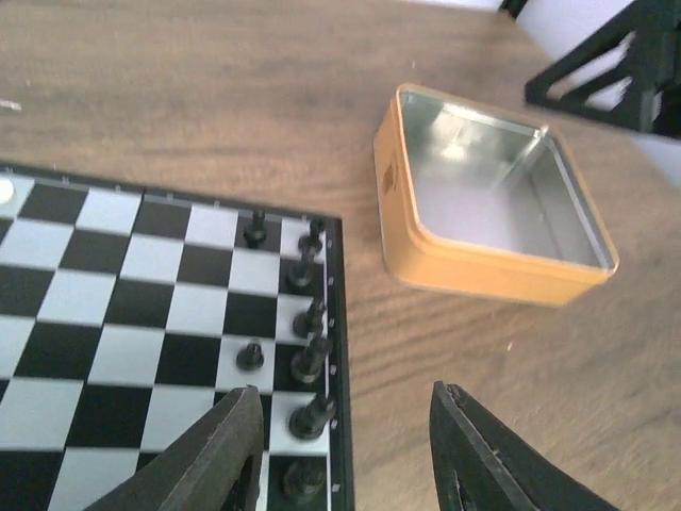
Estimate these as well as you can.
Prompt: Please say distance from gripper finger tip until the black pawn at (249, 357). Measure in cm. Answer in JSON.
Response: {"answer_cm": 15.1}

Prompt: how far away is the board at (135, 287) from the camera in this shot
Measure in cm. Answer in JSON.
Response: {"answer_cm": 24.6}

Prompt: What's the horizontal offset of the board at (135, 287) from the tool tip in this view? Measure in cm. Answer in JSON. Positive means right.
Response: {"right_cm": -12.5}

